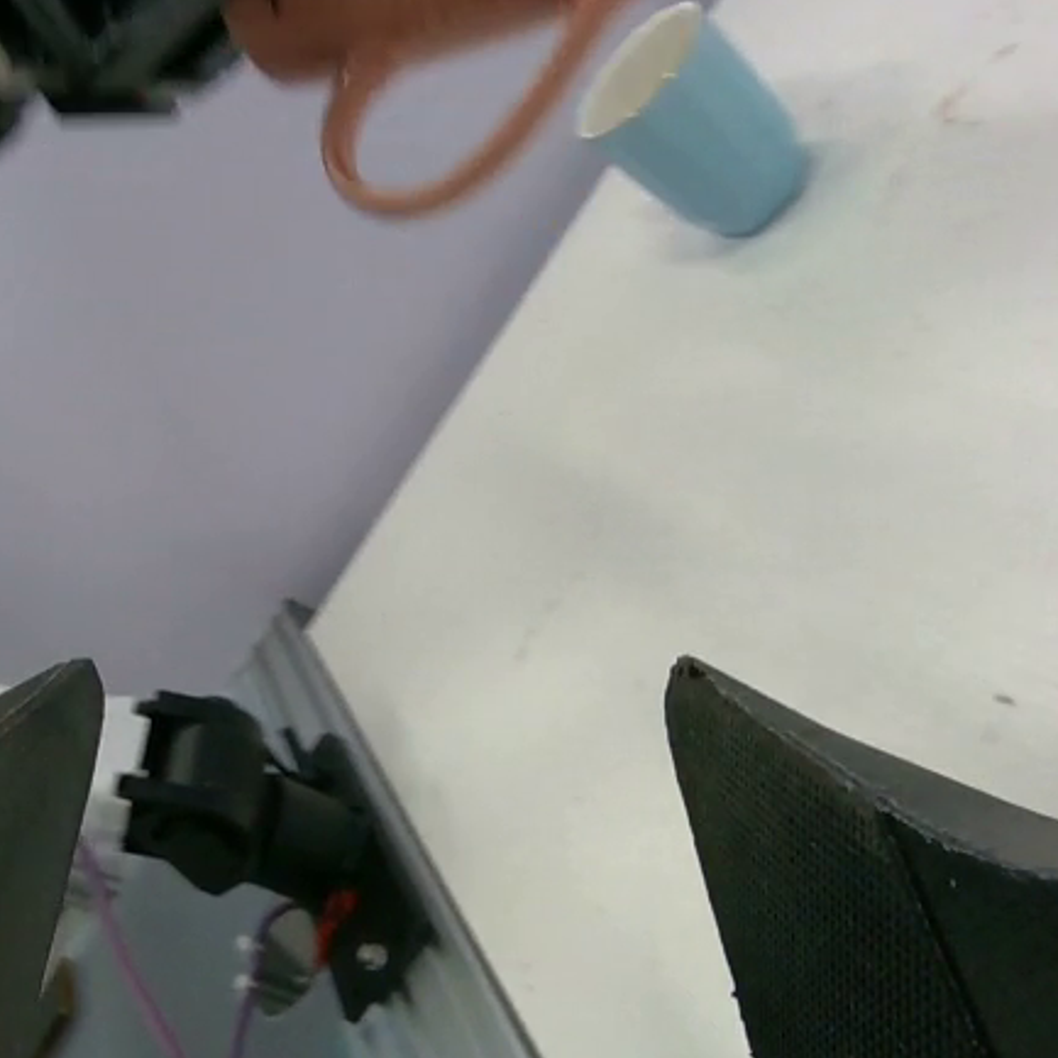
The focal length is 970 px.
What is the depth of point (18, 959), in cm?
11.4
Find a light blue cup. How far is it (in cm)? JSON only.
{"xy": [678, 106], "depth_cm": 48.2}
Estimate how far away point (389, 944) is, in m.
0.496
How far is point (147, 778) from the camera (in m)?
0.485
